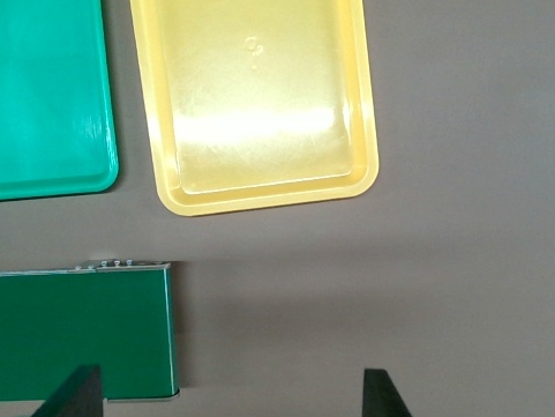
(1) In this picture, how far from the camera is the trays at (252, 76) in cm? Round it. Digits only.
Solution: 54
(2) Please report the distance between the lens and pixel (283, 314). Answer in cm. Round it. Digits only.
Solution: 57
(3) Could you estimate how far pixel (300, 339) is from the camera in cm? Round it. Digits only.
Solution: 57
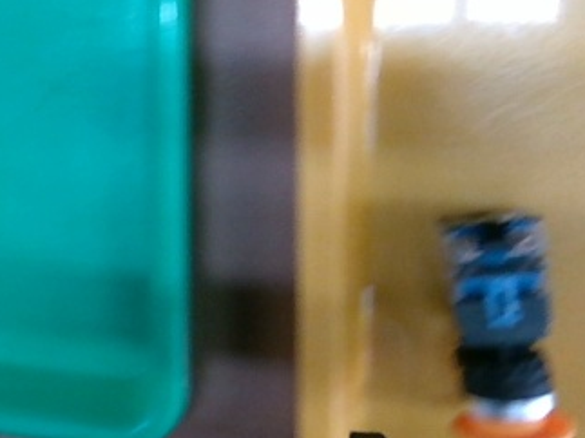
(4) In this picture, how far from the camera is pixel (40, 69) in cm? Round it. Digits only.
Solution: 27
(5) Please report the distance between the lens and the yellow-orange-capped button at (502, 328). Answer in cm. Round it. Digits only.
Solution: 24
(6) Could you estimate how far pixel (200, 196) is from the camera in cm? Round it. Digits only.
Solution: 27
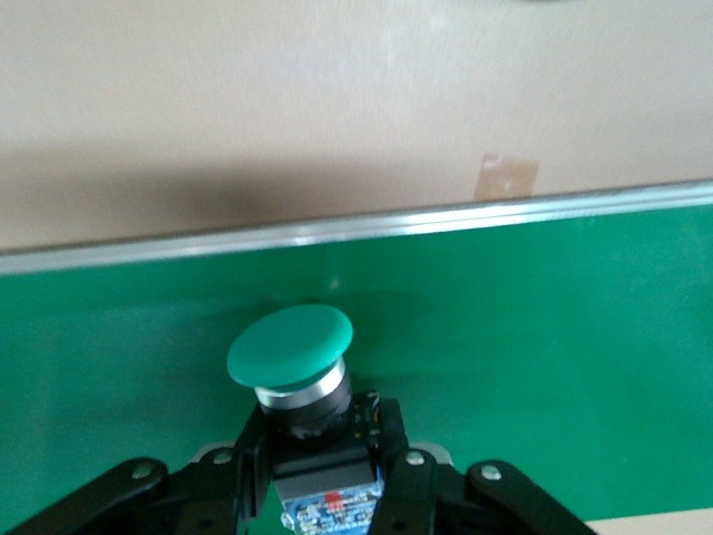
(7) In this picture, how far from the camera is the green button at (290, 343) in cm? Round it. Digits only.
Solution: 13
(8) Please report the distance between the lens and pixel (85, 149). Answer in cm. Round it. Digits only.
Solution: 20
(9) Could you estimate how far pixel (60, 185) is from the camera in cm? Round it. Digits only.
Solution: 21
